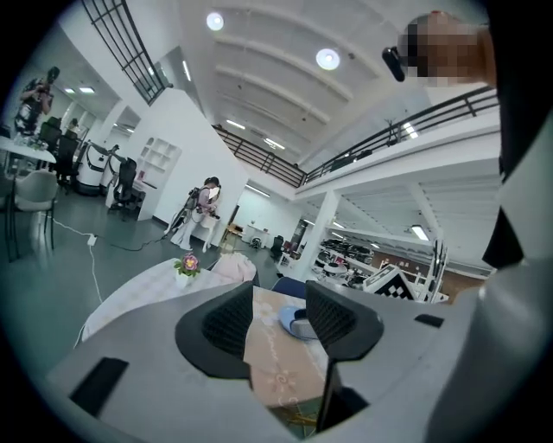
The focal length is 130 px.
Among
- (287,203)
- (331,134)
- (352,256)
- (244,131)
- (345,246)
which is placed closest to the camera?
(352,256)

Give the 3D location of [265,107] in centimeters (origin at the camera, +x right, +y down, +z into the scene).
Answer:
(-64.2, -547.8, 518.9)

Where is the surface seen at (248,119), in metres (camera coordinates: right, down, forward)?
(-1.763, -5.809, 6.373)

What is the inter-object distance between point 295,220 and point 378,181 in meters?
4.503

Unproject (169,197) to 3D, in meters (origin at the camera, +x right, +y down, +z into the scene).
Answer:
(-2.684, -0.551, 2.644)

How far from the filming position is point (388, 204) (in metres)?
2.579

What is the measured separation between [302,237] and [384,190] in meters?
4.537

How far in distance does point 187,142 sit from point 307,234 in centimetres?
599.8

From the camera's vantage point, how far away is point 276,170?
16.351 ft

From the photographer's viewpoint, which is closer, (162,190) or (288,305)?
(288,305)

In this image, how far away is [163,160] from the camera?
2.401m

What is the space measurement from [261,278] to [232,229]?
1.251m

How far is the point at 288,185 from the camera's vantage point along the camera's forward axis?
5.067m

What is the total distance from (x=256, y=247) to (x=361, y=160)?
4573mm

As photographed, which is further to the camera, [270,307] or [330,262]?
[330,262]

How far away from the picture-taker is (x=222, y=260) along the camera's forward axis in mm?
834

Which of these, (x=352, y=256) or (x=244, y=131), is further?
(x=244, y=131)

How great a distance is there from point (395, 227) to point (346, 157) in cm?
274.9

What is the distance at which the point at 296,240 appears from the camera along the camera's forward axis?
20.806 ft

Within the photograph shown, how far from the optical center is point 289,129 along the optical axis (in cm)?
608.6

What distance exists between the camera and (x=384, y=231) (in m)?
3.967

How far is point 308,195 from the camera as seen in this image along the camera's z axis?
3.870 m

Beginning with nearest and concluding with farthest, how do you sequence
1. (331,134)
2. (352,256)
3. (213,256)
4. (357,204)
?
(352,256)
(213,256)
(357,204)
(331,134)
